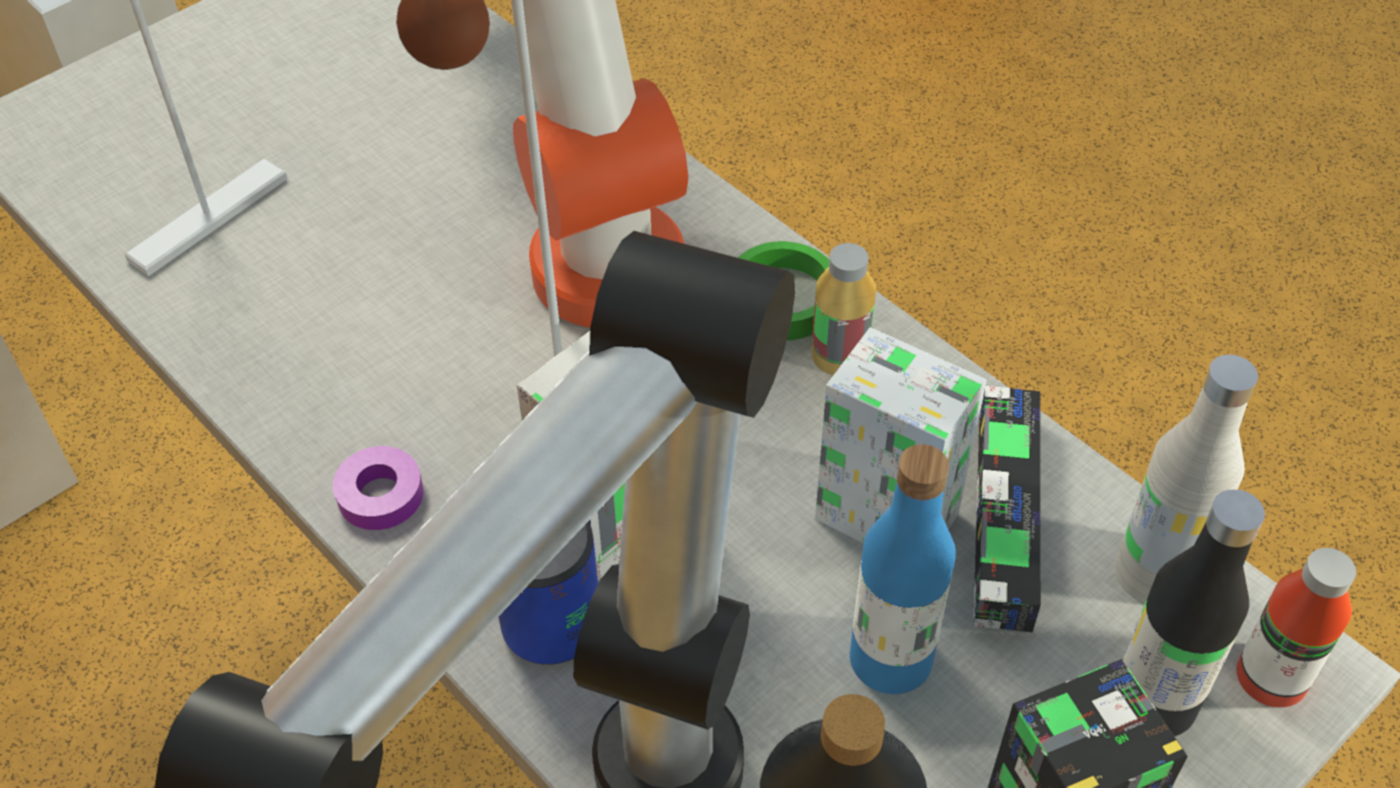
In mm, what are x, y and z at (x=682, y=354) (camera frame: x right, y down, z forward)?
(-9, -19, 776)

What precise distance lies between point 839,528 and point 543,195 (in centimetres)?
36.0

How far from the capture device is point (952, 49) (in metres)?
2.937

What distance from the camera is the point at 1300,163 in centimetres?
273.2

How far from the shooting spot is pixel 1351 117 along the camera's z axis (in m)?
2.807

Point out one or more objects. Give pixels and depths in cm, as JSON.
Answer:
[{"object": "bottle", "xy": [1187, 476], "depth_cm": 105.0}]

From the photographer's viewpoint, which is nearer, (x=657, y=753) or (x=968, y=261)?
(x=657, y=753)

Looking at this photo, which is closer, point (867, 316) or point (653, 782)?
point (653, 782)

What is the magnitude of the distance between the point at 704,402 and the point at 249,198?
0.776 m

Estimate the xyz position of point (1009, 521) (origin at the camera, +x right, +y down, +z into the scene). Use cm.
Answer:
(22.8, 9.4, 116.3)

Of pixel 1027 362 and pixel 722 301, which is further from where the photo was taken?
pixel 1027 362

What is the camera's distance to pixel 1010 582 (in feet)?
3.706

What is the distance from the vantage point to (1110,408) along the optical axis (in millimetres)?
2389

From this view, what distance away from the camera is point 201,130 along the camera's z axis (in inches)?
59.21

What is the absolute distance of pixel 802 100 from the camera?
112.11 inches

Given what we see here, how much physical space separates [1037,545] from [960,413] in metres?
0.144

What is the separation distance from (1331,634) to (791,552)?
38.2 centimetres

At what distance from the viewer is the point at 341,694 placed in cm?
77.5
